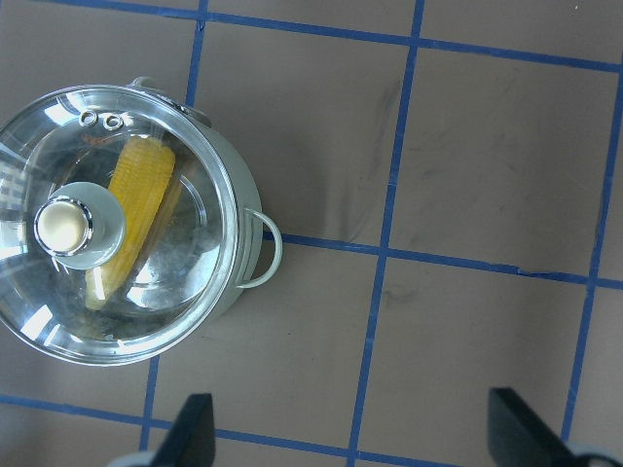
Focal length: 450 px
What left-right shift would put the TCP in line with the pot at (102, 223)? Roughly is fine.
Answer: Around 173 mm left.
Looking at the wrist camera feed, what's the up/down separation between the corn at (146, 162) and the gripper's pointing line? Roughly is fine.
Answer: Nudge it 100 mm up.
In order to align with the corn at (146, 162), should the arm translate left or right?
Answer: From what I can see, left.
find the forward offset of the corn at (146, 162) from the fingertips along the tool axis
Roughly is fine.
Answer: 276 mm along the approach axis.
how far do I still have to push forward to be even with the pot at (102, 223)
Roughly is fine.
Answer: Approximately 187 mm.
